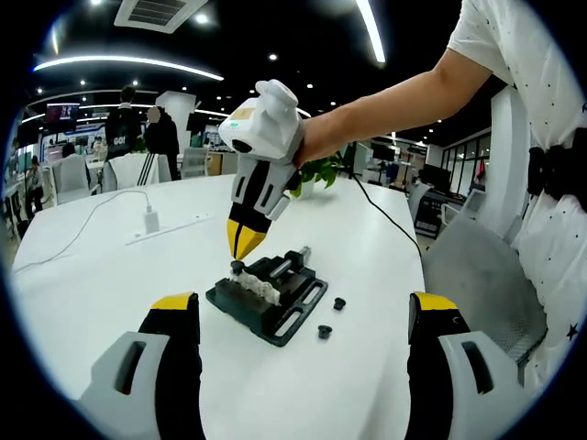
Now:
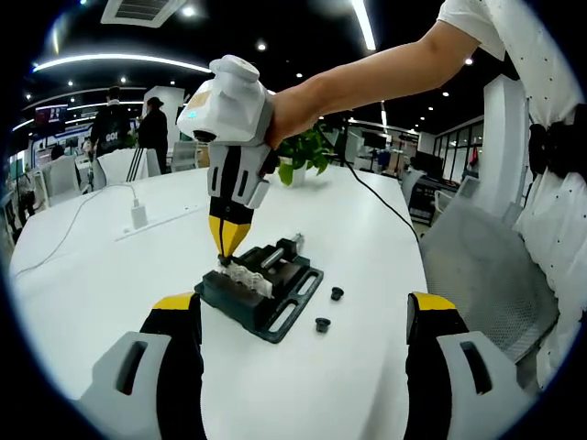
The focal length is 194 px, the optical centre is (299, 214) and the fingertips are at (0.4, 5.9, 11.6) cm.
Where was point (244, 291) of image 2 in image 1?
[253, 298]
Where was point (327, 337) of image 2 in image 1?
[329, 344]
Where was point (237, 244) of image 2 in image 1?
[248, 251]
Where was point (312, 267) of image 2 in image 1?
[317, 278]
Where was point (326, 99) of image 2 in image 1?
[351, 128]
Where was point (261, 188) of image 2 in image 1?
[283, 202]
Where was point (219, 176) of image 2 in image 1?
[245, 185]
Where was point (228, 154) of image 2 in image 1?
[257, 167]
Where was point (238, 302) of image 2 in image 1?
[247, 308]
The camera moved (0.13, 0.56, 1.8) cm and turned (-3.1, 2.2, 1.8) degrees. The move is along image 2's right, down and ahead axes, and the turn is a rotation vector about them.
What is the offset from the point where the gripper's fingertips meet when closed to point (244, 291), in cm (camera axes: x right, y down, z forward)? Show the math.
In image 1: (253, 298)
Lens distortion: small
With the camera's turn undone = (253, 298) rotated by (3.1, -2.2, -1.8) degrees = (249, 288)
Parallax in x = 249 − 244 = 5 px, too small to triangulate
Depth by eye ≈ 18.9 cm
Right of the camera ≈ -5.9 cm
Down from the camera ≈ 8.3 cm
Offset = (right, down, depth) − fingertips = (-5.9, 8.3, 18.9) − (0.4, 5.9, 11.6) = (-6.3, 2.4, 7.3) cm
Between the fingers? no
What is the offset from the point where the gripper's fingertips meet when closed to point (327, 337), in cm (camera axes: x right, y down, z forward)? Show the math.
In image 1: (329, 344)
Lens distortion: too large to triangulate
Depth by eye ≈ 18.8 cm
Right of the camera ≈ 3.1 cm
Down from the camera ≈ 14.2 cm
Offset = (right, down, depth) − fingertips = (3.1, 14.2, 18.8) − (0.4, 5.9, 11.6) = (2.7, 8.3, 7.2) cm
Between the fingers? no
